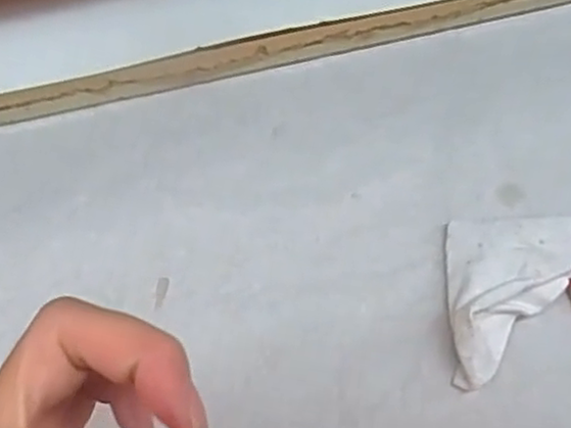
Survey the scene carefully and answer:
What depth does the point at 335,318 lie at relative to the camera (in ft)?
1.034

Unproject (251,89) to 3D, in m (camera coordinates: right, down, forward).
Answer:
(-0.018, -0.060, 0.353)

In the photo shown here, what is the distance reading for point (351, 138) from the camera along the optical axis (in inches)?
13.84

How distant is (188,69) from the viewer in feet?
1.107

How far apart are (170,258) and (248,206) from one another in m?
0.044

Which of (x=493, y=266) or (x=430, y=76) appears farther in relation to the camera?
(x=430, y=76)

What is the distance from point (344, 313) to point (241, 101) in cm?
11.4

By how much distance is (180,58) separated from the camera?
0.336 meters

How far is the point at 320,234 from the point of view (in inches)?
12.99

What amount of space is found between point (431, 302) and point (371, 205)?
5.2 centimetres

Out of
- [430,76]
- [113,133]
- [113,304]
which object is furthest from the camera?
[430,76]

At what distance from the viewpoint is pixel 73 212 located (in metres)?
0.314

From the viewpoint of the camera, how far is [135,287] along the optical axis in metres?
0.307

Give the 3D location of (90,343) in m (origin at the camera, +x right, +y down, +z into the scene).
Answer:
(-0.044, 0.029, 0.154)

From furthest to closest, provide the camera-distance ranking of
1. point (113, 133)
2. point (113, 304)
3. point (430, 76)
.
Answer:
point (430, 76) → point (113, 133) → point (113, 304)

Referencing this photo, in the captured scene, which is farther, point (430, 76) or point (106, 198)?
point (430, 76)

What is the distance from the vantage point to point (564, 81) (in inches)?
14.85

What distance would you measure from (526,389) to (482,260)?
5.5 centimetres

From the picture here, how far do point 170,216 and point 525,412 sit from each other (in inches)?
6.68

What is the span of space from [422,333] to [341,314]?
0.034 meters

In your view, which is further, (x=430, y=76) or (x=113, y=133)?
(x=430, y=76)

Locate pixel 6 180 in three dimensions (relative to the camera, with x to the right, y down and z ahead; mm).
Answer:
(-129, -16, 315)

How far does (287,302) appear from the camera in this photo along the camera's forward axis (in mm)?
314
